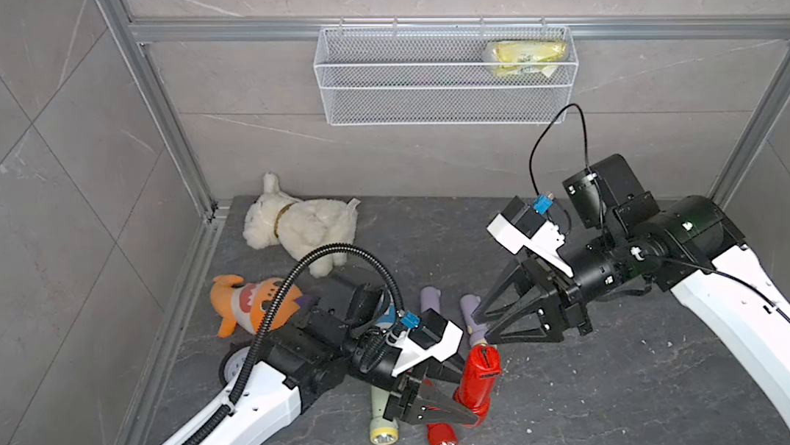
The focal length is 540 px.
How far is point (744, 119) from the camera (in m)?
1.10
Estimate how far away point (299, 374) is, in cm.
52.8
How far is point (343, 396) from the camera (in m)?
0.94
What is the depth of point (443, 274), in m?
1.11
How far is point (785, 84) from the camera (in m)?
1.01
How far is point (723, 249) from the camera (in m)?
0.48
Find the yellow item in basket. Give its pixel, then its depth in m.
(514, 57), 0.864 m
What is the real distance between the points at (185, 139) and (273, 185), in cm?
19.9
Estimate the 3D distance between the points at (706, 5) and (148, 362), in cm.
121.0
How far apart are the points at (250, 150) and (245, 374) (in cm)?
74.6
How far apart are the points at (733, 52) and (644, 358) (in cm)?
58.8
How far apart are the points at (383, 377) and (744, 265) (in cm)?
38.2
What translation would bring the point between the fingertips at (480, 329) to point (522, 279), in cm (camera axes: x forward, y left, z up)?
1.2, -4.6, 5.3
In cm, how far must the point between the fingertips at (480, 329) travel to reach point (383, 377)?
12.9
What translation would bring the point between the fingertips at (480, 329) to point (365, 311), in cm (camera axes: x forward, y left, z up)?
3.6, 12.6, 1.5
